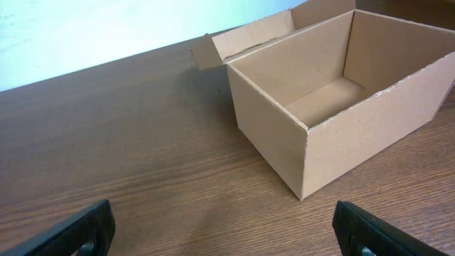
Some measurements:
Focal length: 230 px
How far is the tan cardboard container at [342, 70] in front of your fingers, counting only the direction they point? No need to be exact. 29 cm
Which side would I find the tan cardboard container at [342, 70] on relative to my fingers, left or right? right
